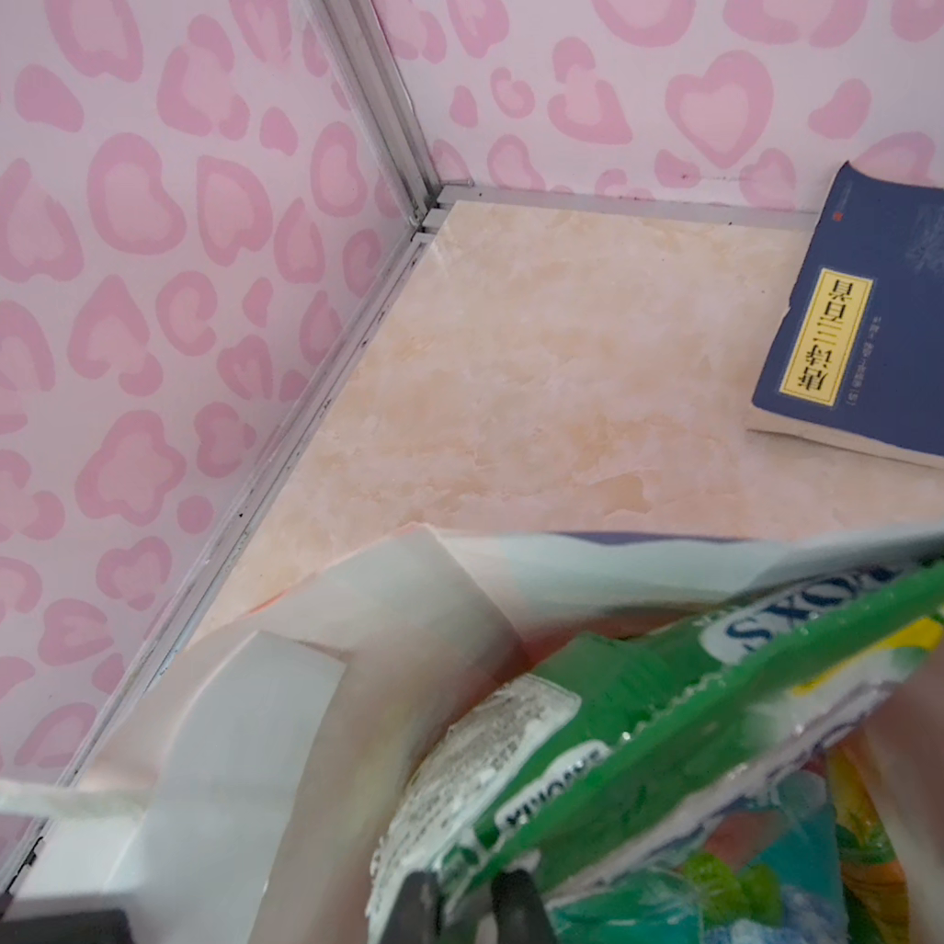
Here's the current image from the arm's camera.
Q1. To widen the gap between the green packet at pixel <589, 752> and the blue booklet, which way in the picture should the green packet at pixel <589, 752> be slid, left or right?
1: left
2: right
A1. 1

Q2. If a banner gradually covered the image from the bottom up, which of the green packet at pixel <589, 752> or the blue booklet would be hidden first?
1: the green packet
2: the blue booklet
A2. 1

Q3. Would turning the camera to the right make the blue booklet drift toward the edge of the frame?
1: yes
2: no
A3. 2

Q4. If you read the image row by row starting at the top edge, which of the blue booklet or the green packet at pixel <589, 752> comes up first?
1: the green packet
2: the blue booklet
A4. 2

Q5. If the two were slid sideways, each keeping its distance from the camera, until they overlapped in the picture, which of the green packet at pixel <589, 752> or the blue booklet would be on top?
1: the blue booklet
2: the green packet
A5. 2

